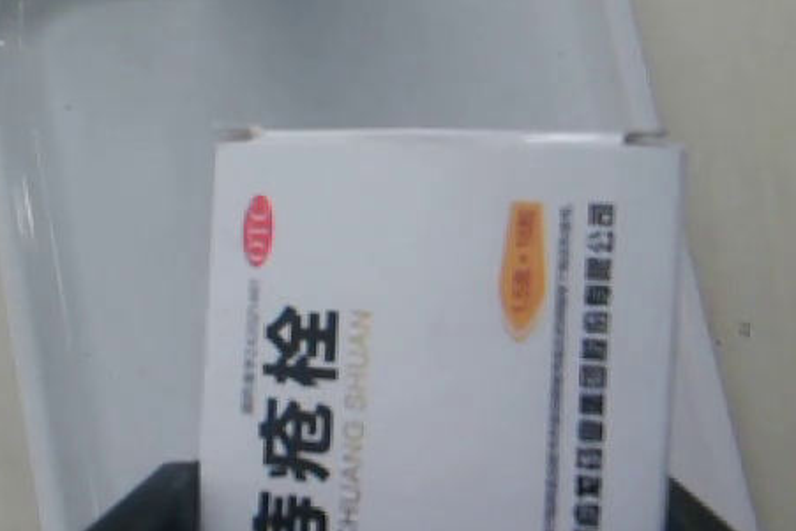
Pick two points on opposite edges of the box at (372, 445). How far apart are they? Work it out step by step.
Actual size ≈ 5.8 cm
Endpoints: (201, 437), (665, 459)
Size in pixels = √((665 - 201)² + (459 - 437)²) = 465 px
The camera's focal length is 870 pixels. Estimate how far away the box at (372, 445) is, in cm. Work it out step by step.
Distance from the camera = focal length · actual size / size in pixels = 870 · 5.8 / 465 = 10.9 cm
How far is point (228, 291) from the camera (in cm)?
11.3
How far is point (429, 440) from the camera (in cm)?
10.6
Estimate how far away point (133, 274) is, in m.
0.265
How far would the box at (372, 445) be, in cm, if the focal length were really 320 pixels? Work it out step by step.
Distance from the camera = focal length · actual size / size in pixels = 320 · 5.8 / 465 = 4.0 cm
